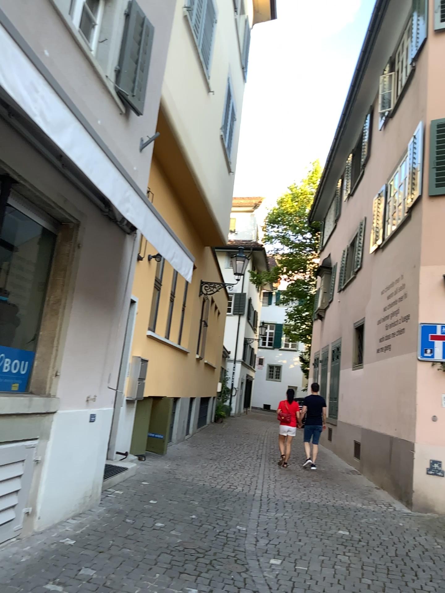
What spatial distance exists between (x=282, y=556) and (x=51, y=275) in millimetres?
3187

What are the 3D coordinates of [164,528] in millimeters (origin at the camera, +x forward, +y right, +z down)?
(4574, -530, 2209)

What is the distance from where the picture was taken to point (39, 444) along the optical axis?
394cm

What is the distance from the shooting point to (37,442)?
12.8ft

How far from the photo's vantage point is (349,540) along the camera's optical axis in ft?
16.3

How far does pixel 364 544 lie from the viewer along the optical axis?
16.0 feet

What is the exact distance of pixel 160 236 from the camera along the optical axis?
3.91 m

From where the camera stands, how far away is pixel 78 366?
4.57 meters

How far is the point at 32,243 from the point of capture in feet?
15.3

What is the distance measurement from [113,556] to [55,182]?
9.78ft

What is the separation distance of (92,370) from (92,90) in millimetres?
2606

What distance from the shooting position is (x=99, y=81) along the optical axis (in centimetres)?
450

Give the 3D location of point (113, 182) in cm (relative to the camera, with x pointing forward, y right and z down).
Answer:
(298, -65, -65)

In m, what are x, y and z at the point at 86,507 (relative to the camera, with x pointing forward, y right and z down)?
(4.85, -1.34, 2.14)

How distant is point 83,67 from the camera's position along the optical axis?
4.14 meters
